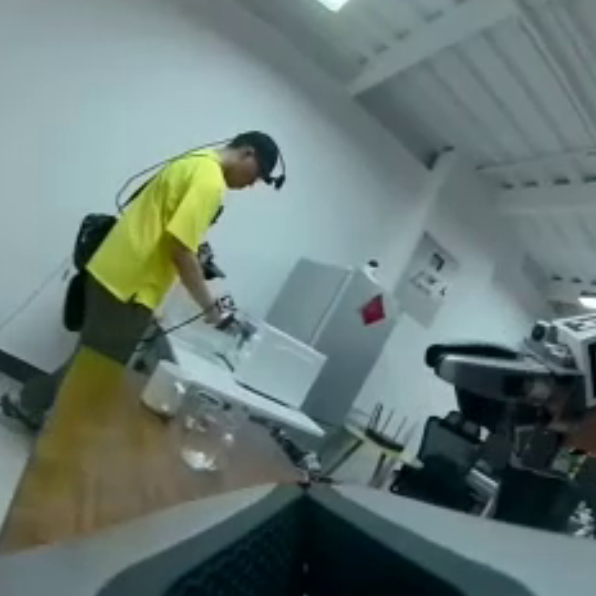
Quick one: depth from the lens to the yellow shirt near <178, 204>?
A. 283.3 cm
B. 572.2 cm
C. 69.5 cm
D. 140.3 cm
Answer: D.
